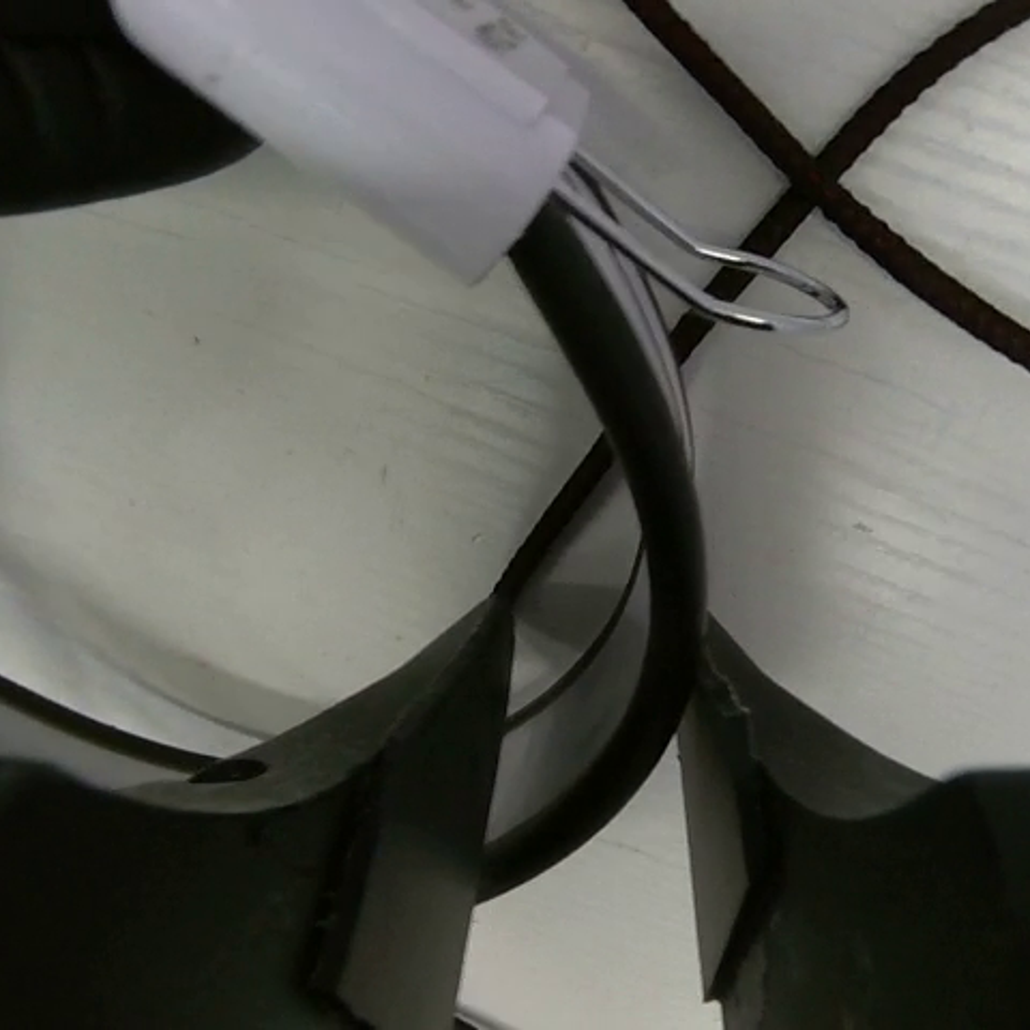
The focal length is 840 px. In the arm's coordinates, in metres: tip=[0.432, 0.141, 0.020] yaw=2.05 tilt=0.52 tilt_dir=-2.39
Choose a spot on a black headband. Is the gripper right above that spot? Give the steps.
Black headband: at (670, 537)
Going straight down, the gripper lands at: (594, 613)
Gap right in the picture ≈ 0.017 m
Gap up in the picture ≈ 0.030 m
Picture right, in the arm's axes = (cos(yaw), sin(yaw)) = (cos(2.05), sin(2.05)) = (-0.461, 0.887)
Picture up, in the arm's axes = (-sin(yaw), cos(yaw)) = (-0.887, -0.461)
Move = gap right × picture right + gap up × picture up = 0.017 × (-0.461, 0.887) + 0.030 × (-0.887, -0.461) = (-0.034, 0.001) m
Target = tip + move = (0.432, 0.141) + (-0.034, 0.001) = (0.398, 0.142) m
Distance to move = √((-0.034)² + 0.001²) = 0.034 m
Lined up (within 0.02 m)? 0.034 ≥ 0.02, so no
